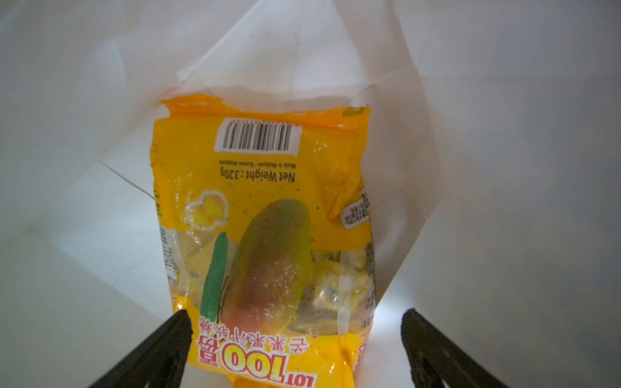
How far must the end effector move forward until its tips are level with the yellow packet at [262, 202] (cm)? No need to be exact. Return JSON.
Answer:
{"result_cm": 4}
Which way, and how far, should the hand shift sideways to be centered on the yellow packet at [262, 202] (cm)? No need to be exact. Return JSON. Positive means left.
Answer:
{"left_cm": 2}
